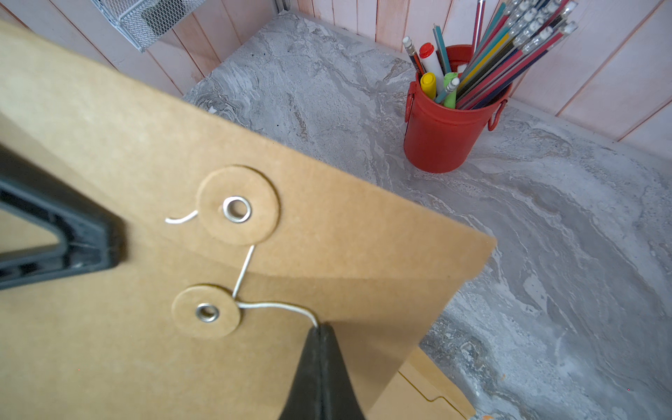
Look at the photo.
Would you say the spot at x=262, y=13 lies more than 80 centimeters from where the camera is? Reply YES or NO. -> NO.
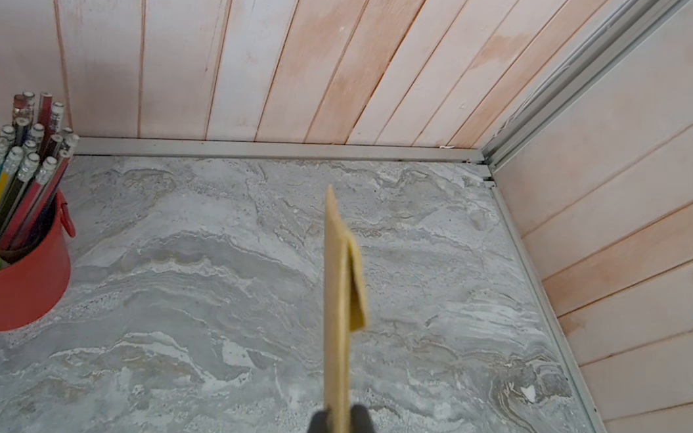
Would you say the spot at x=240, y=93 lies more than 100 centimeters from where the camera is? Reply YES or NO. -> NO.
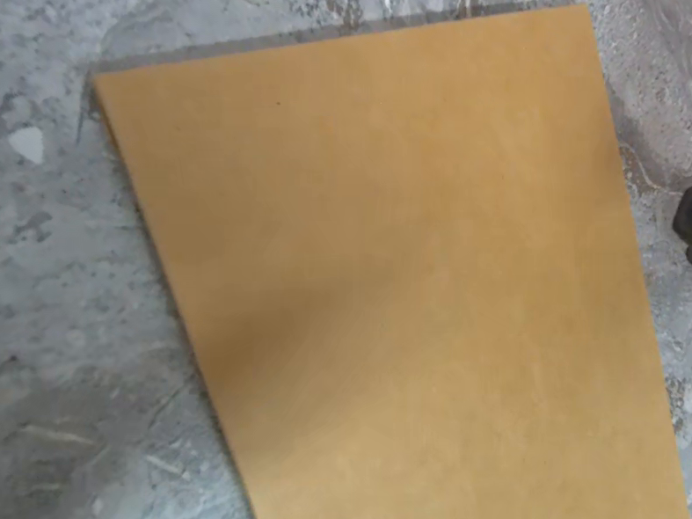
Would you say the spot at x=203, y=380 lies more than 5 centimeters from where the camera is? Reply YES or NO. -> YES.
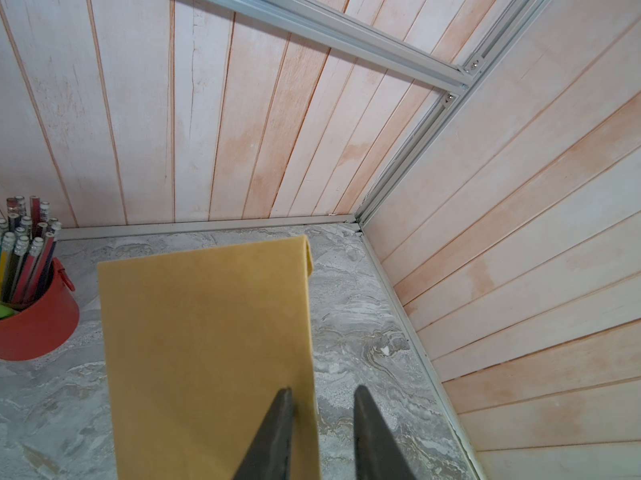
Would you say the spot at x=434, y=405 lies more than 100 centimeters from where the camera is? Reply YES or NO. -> NO.
